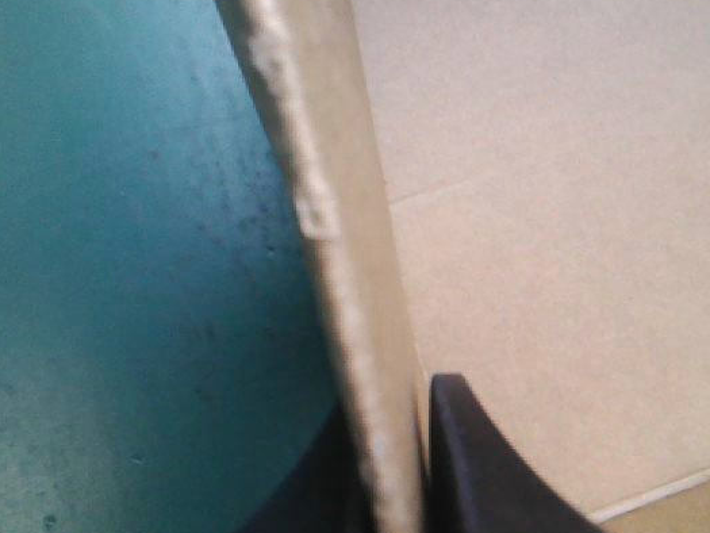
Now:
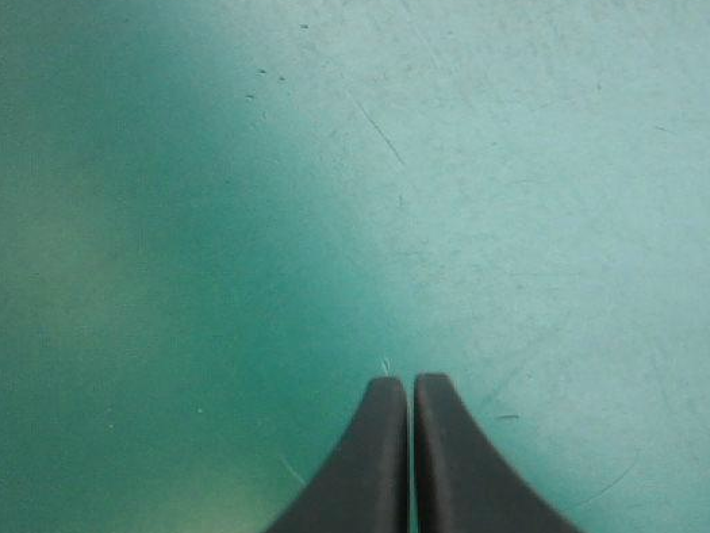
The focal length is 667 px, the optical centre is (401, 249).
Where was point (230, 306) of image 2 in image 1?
out of view
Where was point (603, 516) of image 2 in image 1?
out of view
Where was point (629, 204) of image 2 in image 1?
out of view
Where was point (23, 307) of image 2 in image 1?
out of view
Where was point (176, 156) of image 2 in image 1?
out of view
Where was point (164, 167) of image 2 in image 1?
out of view
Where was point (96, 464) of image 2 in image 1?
out of view
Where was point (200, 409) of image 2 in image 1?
out of view
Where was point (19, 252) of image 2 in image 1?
out of view
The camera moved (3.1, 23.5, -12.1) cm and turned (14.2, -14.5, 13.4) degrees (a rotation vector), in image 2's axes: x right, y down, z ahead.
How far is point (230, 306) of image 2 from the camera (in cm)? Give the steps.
In image 1: out of view, so can't triangulate
Depth ≈ 28.7 cm
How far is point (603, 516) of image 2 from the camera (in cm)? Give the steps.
In image 1: out of view, so can't triangulate
Depth ≈ 24.6 cm
